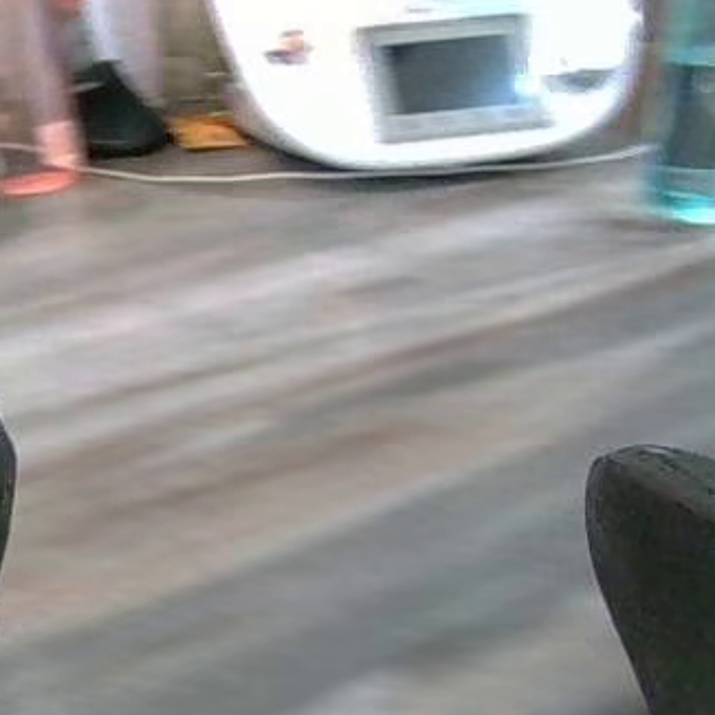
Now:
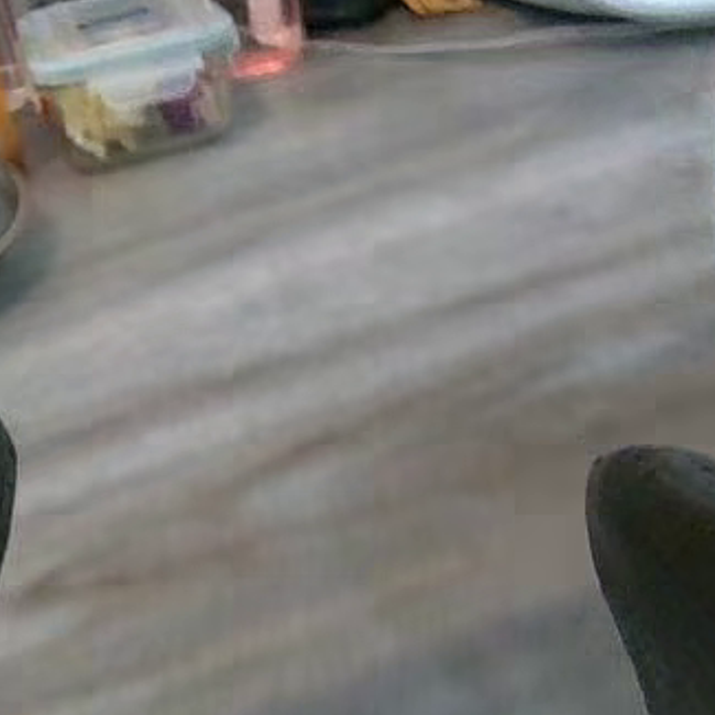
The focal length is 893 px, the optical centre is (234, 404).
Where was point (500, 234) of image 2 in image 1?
[170, 338]
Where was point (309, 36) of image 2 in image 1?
[90, 161]
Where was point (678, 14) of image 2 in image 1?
[380, 165]
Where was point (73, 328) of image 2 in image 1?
out of view
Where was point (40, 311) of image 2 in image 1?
out of view
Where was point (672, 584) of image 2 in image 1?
on the gripper
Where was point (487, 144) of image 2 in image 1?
[193, 263]
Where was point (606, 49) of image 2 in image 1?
[319, 190]
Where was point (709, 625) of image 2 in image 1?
on the gripper
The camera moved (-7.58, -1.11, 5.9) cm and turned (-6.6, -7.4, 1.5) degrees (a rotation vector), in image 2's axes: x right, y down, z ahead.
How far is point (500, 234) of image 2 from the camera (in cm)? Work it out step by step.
Match in image 1: (170, 338)
Lens distortion: small
With the camera's turn undone = (170, 338) rotated by (6.6, 7.4, -1.5) degrees = (282, 233)
Parallax in x = 282 - 500 = -218 px
Pixels from centre = 282 - 234 = 48 px
Depth = (focal length · move right - pixels from centre · move ahead) / parallax = (893 · (-7.58) - 48 · 5.9) / (-218) = (-6768.94 - 283.2) / (-218) = -7052.14 / (-218) = 32.3 cm
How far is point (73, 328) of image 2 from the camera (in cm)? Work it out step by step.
Match in image 1: out of view, so can't triangulate
Estimated depth ≈ 32.2 cm
